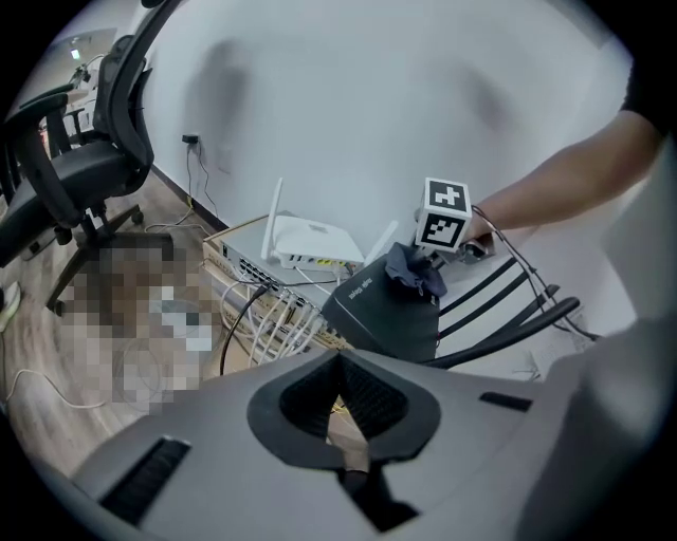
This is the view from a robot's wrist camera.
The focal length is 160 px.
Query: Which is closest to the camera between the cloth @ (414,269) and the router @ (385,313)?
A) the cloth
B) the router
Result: B) the router
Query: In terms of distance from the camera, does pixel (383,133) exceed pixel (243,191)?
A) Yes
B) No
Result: B) No
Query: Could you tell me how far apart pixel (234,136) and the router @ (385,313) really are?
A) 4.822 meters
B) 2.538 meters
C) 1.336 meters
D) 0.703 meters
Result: D) 0.703 meters
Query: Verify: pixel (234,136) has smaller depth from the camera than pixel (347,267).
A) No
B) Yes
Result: A) No
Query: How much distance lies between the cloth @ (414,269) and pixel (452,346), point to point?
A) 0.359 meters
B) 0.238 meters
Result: A) 0.359 meters
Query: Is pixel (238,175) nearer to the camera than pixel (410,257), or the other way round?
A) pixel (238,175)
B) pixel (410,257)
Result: B) pixel (410,257)
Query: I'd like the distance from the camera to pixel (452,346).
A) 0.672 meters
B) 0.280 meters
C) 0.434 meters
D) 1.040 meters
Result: C) 0.434 meters
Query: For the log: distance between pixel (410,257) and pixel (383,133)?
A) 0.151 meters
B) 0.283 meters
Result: B) 0.283 meters
